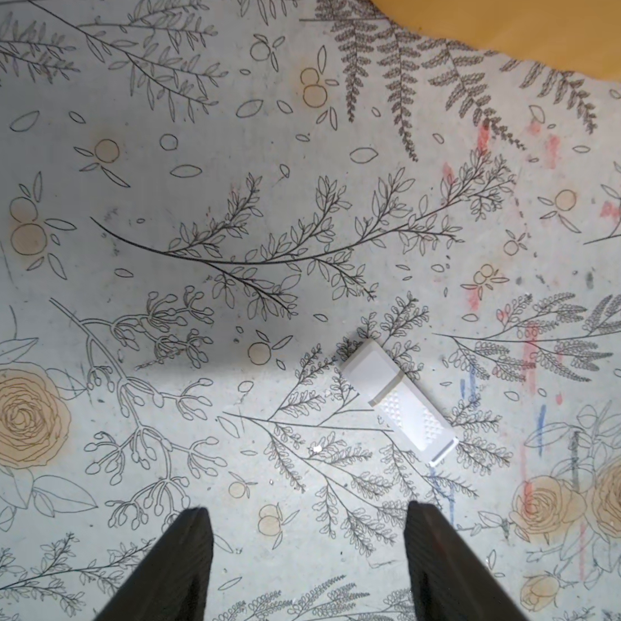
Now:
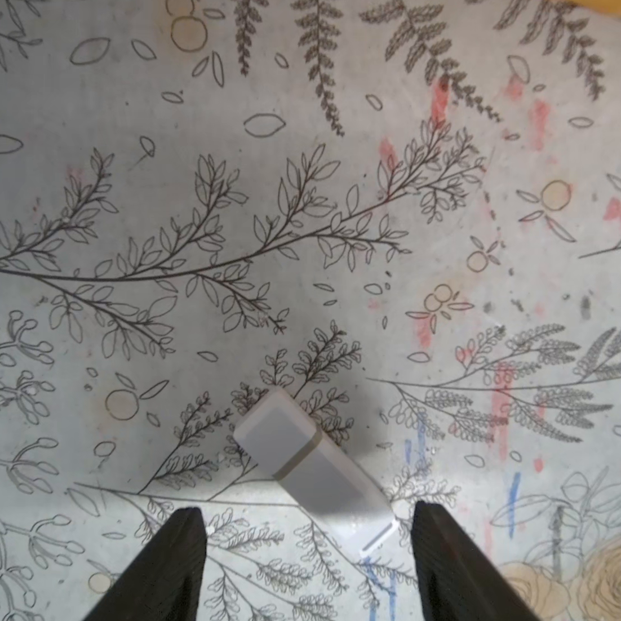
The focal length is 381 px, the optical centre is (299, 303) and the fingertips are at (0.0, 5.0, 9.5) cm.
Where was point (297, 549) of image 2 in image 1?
[381, 464]
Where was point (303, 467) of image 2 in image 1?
[389, 397]
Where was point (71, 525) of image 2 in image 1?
[218, 444]
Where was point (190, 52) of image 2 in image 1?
[315, 108]
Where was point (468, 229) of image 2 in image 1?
[503, 225]
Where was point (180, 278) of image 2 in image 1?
[303, 261]
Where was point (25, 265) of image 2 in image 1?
[197, 253]
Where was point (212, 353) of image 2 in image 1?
[324, 315]
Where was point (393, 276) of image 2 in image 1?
[451, 259]
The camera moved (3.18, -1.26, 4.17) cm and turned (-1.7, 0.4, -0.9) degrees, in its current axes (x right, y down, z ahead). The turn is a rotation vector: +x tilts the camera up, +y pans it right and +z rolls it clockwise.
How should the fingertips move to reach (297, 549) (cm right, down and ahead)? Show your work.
In image 1: (381, 464)
Lens distortion: small
With the camera's turn undone = (381, 464) rotated by (1.7, -0.4, 0.9) degrees = (375, 452)
Shift in y = 452 - 549 = -97 px
Pixels from centre = 452 - 303 = 149 px
Depth = (focal length · move down - pixels from centre · move ahead) / shift = (381 · (-1.26) - 149 · 4.17) / (-97) = (-480.06 - 621.33) / (-97) = -1101.39 / (-97) = 11.4 cm
Right of the camera ≈ 0.0 cm
Down from the camera ≈ 6.9 cm
From the fingertips = (right, down, depth) - fingertips = (0.0, 6.9, 11.4) - (0.0, 5.0, 9.5) = (0.0, 1.9, 1.9) cm
Between the fingers? no
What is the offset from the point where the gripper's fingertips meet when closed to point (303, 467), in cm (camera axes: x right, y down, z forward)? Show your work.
In image 1: (389, 397)
Lens distortion: small
With the camera's turn undone = (389, 397) rotated by (1.7, -0.4, 0.9) degrees = (384, 386)
Shift in x = 384 - 303 = 81 px
Pixels from centre = 384 - 299 = 85 px
Depth = (focal length · move right - pixels from centre · move ahead) / shift = (381 · 3.18 - 85 · 4.17) / 81 = (1211.58 - 354.45) / 81 = 857.13 / 81 = 10.6 cm
Right of the camera ≈ 0.1 cm
Down from the camera ≈ 4.3 cm
From the fingertips = (right, down, depth) - fingertips = (0.1, 4.3, 10.6) - (0.0, 5.0, 9.5) = (0.1, -0.7, 1.1) cm
Between the fingers? maybe
